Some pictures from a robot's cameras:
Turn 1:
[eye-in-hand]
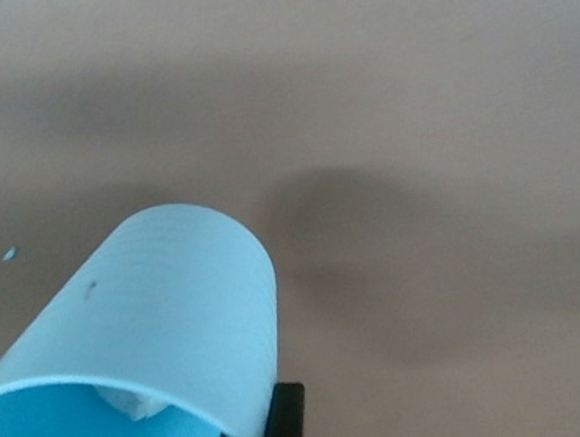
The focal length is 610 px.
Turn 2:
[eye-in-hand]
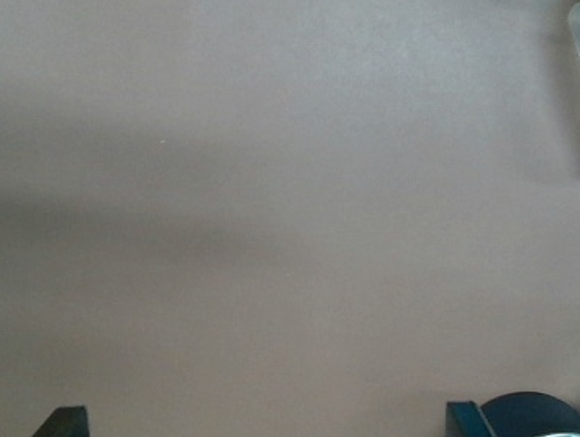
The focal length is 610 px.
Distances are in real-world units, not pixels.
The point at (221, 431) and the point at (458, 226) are 33 cm apart.
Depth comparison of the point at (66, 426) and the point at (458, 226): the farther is the point at (458, 226).
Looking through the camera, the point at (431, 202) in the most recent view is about 59 cm away.
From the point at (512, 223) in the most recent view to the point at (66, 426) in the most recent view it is 54 cm.
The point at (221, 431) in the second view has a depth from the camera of 65 cm.
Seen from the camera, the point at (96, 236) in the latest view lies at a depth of 60 cm.
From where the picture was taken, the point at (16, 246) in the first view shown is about 28 cm away.
